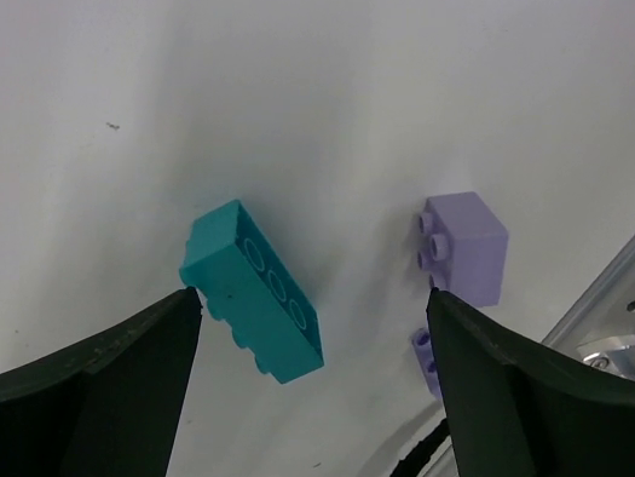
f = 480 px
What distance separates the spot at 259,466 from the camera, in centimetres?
25.6 cm from the camera.

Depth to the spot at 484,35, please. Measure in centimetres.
Depth: 15.1 cm.

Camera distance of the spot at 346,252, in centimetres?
Roughly 18.9 cm from the viewpoint.

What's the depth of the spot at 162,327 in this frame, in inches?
Close to 4.7 in.

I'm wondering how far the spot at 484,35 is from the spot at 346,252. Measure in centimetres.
About 9.1 cm apart.

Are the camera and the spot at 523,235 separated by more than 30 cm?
no

